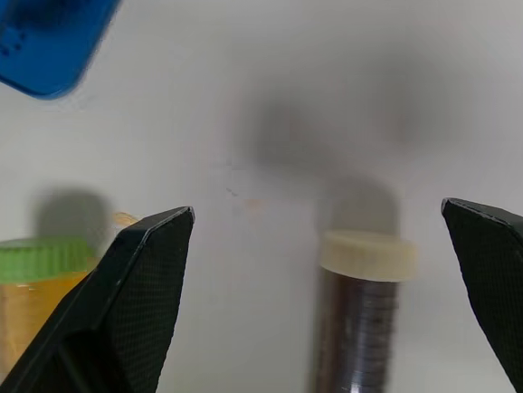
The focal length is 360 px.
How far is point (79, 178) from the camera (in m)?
0.160
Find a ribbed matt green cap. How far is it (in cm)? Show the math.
Location: (29, 261)
Opposite edges: (45, 238), (47, 279)
Apparent span = sqrt((47 - 45)^2 + (279 - 238)^2) = 41 px
Real span: about 1.6 cm
Depth = focal length * real span / apparent span = 360 * 1.6 / 41 = 14.0 cm
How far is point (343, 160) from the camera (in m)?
0.151
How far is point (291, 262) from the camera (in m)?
0.150
